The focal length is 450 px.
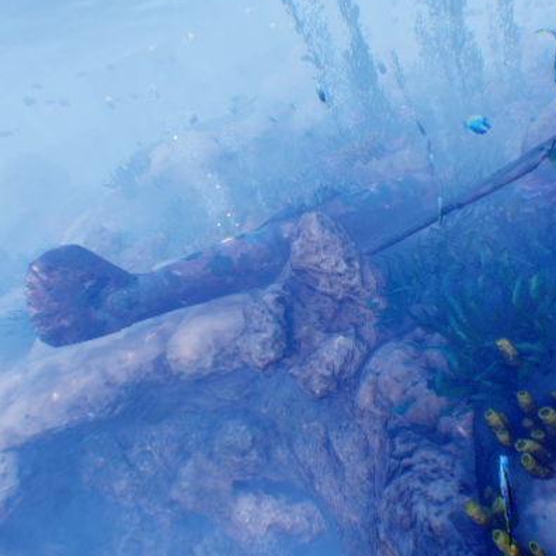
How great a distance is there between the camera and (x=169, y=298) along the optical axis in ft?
33.7

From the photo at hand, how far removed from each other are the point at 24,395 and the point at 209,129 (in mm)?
24389

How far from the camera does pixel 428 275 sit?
898 centimetres

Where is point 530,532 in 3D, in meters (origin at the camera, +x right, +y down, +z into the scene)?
(2.41, 2.43, 4.03)

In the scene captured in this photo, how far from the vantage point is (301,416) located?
9969 millimetres

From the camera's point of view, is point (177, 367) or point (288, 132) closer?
point (177, 367)

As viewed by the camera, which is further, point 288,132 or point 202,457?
point 288,132

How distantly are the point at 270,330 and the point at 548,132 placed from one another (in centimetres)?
852

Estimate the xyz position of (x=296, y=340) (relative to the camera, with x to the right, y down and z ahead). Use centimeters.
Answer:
(44, 127, 921)

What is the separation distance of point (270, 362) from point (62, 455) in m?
7.36

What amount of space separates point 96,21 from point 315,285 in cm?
3765

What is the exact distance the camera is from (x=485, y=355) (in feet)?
21.5

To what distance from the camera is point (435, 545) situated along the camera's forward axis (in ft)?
15.6

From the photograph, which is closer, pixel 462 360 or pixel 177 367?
pixel 462 360

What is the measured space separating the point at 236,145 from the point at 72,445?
65.6 feet

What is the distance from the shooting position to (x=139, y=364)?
1130 cm

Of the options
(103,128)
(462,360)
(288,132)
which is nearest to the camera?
(462,360)

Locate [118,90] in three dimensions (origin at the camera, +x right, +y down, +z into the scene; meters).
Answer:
(-16.41, -19.84, 49.92)

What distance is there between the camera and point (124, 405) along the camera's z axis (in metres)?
11.3

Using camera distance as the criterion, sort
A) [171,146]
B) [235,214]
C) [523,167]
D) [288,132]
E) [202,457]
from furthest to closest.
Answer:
[288,132]
[171,146]
[235,214]
[202,457]
[523,167]

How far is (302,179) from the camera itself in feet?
65.3

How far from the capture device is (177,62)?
1958 inches

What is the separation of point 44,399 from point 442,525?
32.1 ft
